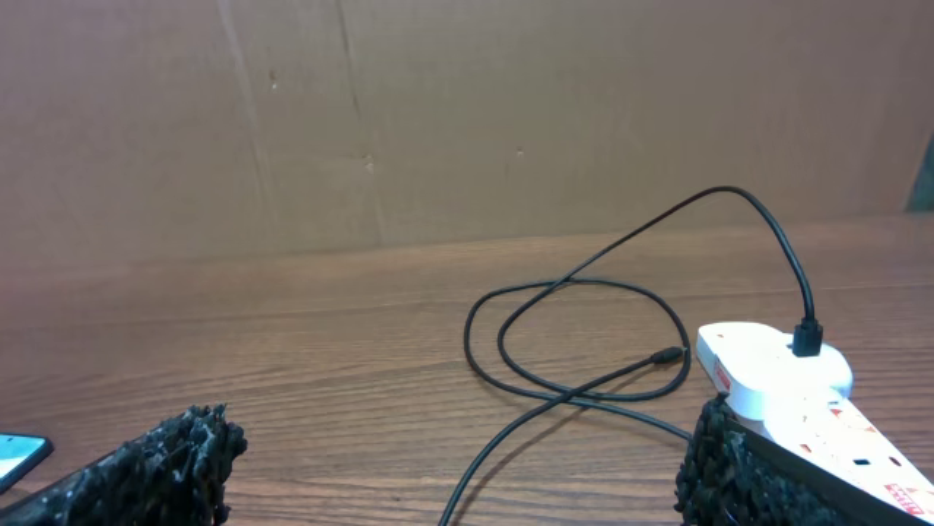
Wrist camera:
Prompt: Does reaching the phone at pixel (24, 450) mean moving the hand left or right?
Response: Left

Prompt: What forward distance along the gripper's pointing direction separates the fingertips from the phone at pixel (24, 450)? A rough figure will do. Spell it out.
Response: One hundred eighty-seven millimetres

